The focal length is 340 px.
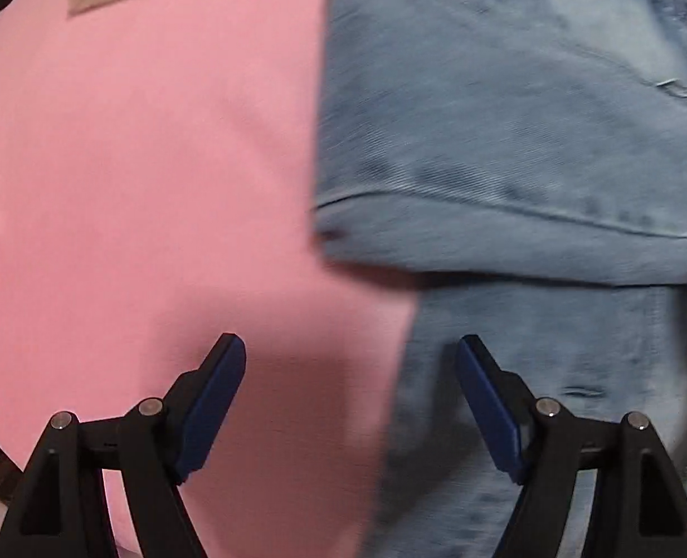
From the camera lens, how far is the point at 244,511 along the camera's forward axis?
0.122 m

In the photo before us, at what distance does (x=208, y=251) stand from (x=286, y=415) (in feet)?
0.230

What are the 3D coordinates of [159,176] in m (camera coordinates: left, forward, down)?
(0.083, 0.133, -0.044)

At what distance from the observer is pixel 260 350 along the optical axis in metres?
0.125

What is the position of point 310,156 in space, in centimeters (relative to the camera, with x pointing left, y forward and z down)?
(1.3, 12.9, -4.8)

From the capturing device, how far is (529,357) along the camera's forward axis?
112 mm

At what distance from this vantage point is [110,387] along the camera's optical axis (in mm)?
127

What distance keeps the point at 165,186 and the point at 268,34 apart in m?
0.090

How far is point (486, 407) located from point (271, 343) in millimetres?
78

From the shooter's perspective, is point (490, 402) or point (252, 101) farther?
point (252, 101)

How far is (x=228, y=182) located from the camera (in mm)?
130

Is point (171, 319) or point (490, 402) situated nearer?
point (490, 402)

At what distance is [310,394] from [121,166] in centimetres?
13.5

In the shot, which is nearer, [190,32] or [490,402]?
[490,402]

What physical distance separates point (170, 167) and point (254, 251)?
5.8cm

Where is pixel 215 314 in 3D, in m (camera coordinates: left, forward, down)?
(0.049, 0.126, 0.014)

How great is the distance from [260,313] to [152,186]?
76mm

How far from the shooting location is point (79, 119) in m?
0.141

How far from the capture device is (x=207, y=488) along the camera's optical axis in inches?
4.86

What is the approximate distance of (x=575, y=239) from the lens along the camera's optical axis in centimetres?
9.8

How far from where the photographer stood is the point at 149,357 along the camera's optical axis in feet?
0.415
